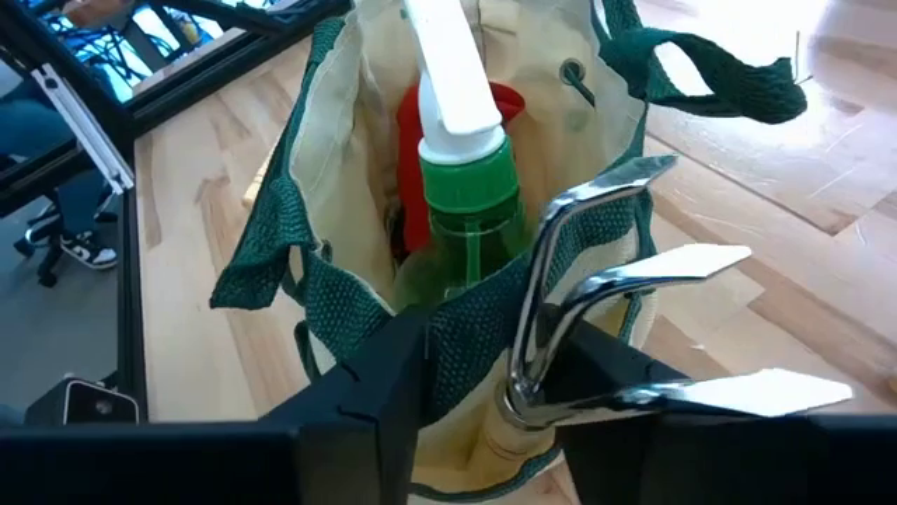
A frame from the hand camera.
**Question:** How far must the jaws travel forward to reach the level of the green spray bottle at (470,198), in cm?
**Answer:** 1.3

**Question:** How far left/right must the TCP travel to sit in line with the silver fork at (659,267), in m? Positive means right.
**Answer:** +0.024

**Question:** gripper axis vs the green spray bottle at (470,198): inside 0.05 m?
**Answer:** yes

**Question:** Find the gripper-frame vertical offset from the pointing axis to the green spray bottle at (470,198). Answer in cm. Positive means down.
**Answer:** -2.8

